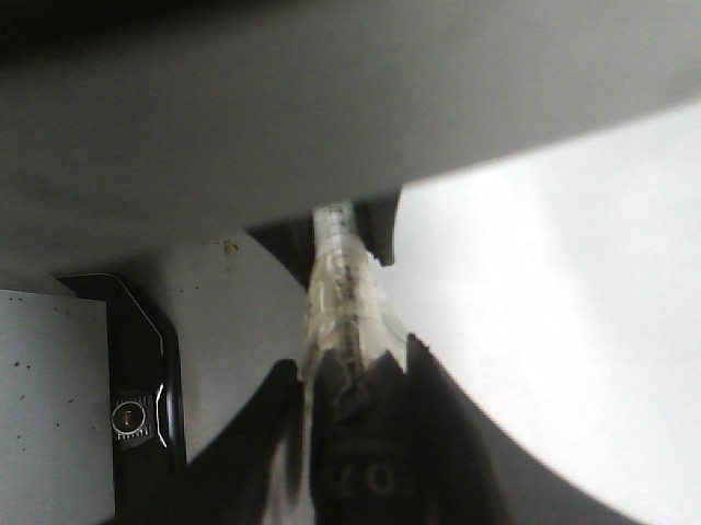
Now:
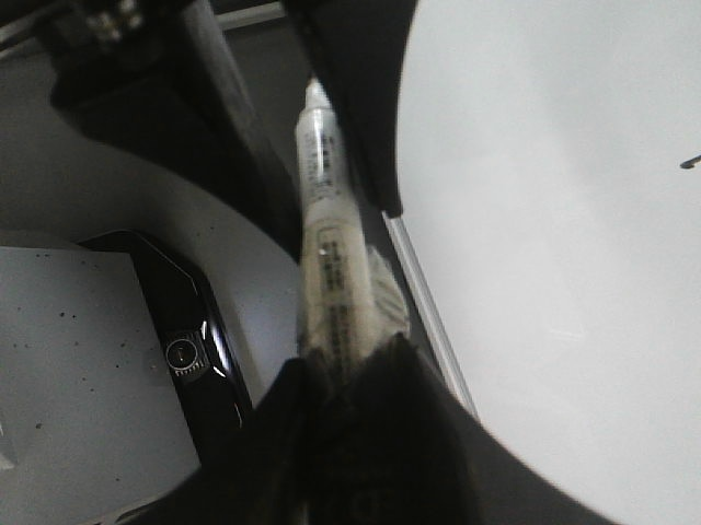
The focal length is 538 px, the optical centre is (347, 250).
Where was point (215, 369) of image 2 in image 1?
[159, 437]
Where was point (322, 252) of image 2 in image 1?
moved
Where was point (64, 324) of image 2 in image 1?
[15, 374]
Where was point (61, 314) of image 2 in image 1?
[16, 363]
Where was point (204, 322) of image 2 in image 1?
[161, 385]
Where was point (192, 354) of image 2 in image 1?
[139, 420]
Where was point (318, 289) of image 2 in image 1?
moved
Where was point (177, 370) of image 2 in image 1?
[120, 433]
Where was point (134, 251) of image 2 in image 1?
[111, 298]
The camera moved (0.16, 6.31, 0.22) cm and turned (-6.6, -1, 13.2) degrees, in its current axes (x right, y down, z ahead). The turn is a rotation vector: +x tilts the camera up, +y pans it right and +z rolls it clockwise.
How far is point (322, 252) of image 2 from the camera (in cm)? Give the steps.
Match in image 1: it moved, so can't triangulate
Depth by eye ≈ 12.8 cm
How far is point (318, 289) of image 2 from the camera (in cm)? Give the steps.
Match in image 1: it moved, so can't triangulate
Depth by eye ≈ 12.4 cm
